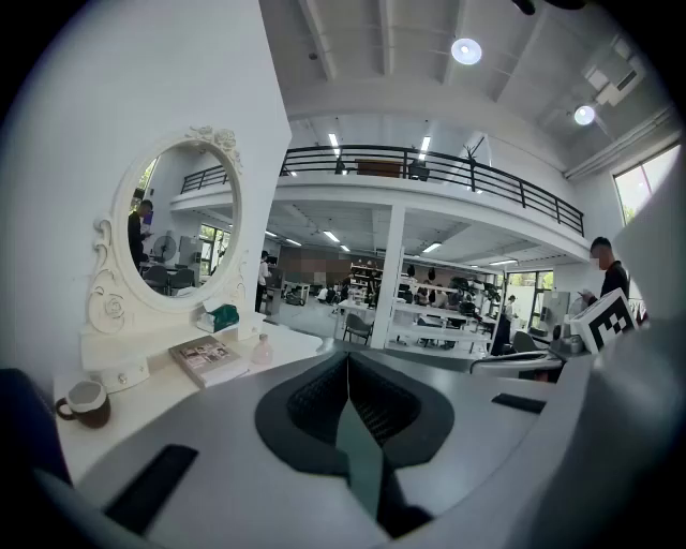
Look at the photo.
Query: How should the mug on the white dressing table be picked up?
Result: Grip it by its handle or around its body and keep it upright in case there is liquid inside.
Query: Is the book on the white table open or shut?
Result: Shut
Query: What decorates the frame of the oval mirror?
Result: The frame has carved flowers and scrollwork on it.
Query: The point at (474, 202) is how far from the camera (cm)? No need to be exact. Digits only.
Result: 211
